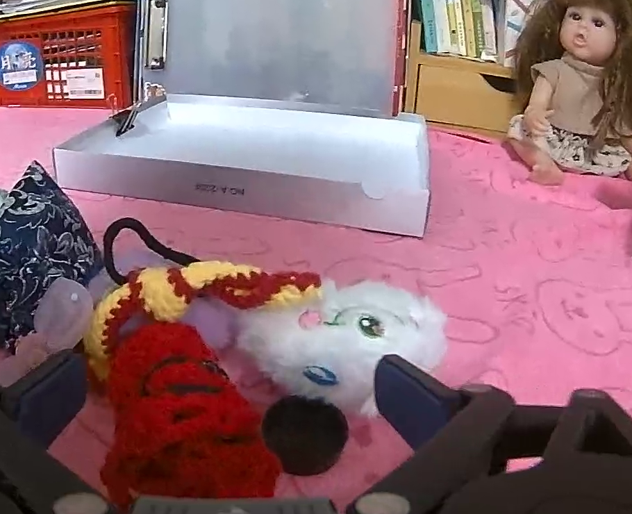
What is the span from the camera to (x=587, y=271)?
330 millimetres

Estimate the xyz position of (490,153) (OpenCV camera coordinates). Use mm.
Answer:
(191, -108, 530)

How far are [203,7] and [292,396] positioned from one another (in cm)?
53.9

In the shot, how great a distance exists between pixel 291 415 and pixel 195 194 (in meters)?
0.218

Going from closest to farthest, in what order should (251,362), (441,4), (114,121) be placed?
(251,362)
(114,121)
(441,4)

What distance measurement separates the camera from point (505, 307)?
287 mm

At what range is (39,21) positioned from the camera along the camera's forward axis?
22.96 inches

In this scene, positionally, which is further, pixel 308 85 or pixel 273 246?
pixel 308 85

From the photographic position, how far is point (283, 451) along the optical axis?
7.11 inches

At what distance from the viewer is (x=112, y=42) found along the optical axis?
0.591 m

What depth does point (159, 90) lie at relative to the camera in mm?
600

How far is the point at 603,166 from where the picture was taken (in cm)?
50.8

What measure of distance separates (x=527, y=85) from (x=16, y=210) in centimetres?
53.6

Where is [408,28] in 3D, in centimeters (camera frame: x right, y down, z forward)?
(11.8, -27.1, 57.4)

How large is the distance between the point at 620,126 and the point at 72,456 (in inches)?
22.64

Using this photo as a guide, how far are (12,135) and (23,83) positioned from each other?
0.182m

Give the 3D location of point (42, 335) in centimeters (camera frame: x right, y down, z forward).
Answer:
(-11.0, 3.3, 18.7)

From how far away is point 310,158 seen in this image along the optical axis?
462mm

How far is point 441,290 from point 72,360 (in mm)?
228

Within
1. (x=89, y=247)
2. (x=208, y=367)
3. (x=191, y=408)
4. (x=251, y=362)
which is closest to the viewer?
(x=191, y=408)

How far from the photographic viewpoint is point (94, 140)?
0.436 m

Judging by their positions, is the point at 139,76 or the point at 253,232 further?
the point at 139,76
